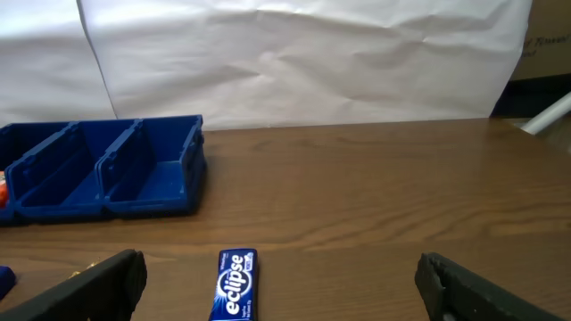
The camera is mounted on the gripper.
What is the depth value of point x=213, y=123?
61.3 centimeters
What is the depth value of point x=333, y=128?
61.8 centimeters
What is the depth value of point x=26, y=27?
48.9 centimeters
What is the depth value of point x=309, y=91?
59.4 centimeters
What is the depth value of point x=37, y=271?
30.7 centimeters
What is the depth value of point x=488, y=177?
44.8 centimeters
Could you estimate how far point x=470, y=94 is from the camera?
62.9 centimeters
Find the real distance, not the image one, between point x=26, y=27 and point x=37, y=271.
42.5 centimeters
